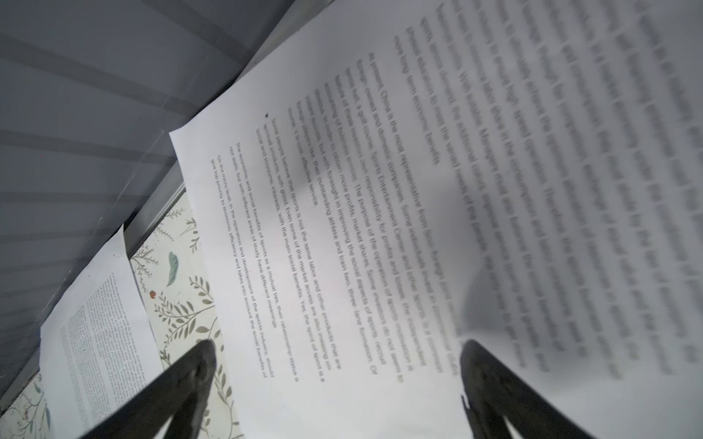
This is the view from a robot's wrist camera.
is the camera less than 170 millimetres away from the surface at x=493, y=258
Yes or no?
Yes
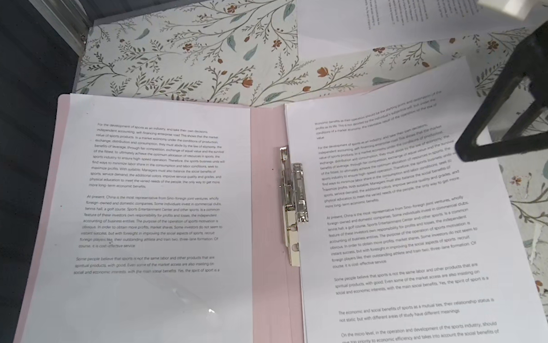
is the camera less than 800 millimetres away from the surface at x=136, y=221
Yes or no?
Yes
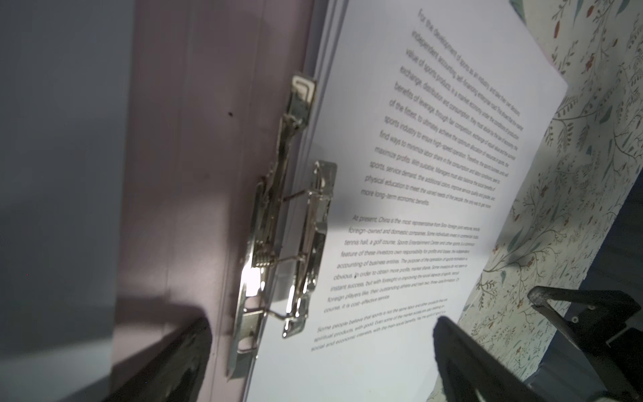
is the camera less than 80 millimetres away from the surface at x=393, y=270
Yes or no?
No
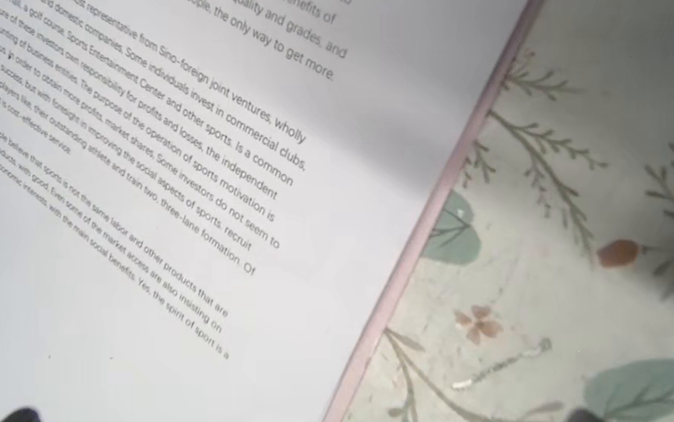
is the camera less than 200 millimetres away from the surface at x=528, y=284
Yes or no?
Yes
